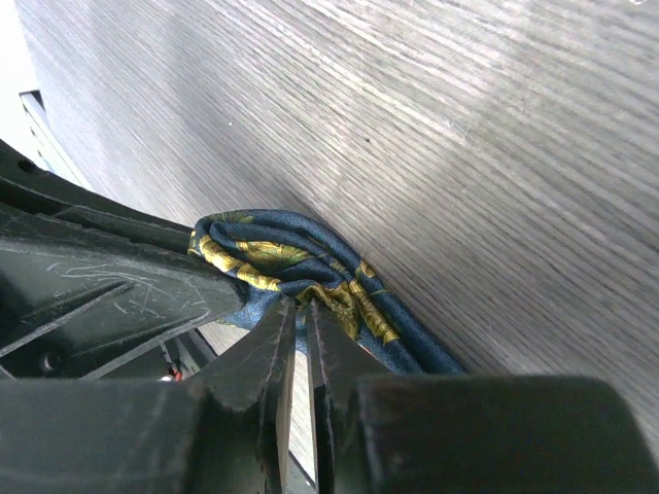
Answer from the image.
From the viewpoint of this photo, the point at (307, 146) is 13.6 centimetres away.
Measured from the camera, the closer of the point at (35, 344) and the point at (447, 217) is the point at (447, 217).
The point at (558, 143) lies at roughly 8.2 centimetres from the camera.
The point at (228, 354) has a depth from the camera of 9.2 centimetres.
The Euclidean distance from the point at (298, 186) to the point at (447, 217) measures 5.7 centimetres.
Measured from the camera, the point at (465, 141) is 9.6 centimetres away.
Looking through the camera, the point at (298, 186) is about 14.7 centimetres away.
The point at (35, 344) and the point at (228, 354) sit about 9.4 centimetres from each other.
